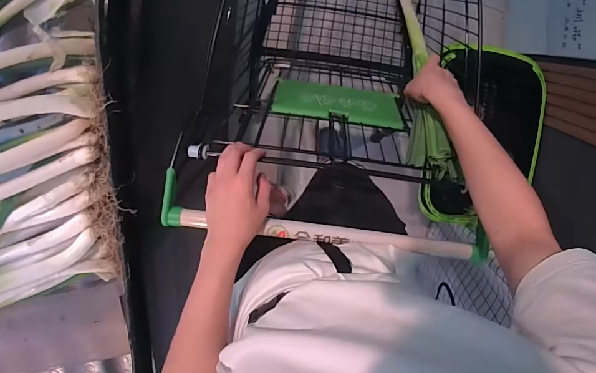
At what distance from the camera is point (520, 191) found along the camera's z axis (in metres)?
0.415

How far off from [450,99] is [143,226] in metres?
0.567

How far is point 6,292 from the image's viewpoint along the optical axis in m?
0.495

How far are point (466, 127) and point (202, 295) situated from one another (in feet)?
1.361

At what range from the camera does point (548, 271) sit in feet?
1.001

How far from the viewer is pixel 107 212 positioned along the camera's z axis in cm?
56.8

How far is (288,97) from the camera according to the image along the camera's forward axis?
77.9 centimetres

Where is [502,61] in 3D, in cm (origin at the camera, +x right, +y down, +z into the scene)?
(69.2, -45.1, 113.1)

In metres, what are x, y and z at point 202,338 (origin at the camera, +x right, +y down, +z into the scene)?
(-0.124, 0.194, 0.458)

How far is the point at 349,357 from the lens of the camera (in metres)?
0.289

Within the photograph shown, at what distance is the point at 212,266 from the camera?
0.496 metres

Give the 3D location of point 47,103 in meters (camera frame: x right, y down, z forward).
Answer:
(-0.366, -0.137, 0.471)

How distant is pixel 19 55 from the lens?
0.431 meters

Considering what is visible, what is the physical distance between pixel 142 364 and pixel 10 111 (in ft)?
1.876

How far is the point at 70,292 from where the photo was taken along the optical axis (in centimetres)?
62.4

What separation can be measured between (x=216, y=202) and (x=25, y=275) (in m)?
0.361
